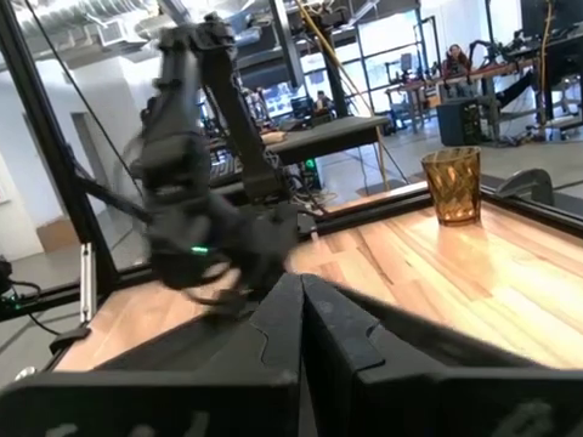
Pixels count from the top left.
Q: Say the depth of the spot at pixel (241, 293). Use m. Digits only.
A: 0.455
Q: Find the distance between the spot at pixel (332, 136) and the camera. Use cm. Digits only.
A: 116.3
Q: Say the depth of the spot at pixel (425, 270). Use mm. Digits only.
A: 537
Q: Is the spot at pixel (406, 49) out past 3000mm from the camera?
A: Yes
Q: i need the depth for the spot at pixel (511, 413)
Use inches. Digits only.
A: 1.5
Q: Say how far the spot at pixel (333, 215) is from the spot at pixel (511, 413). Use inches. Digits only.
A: 30.6
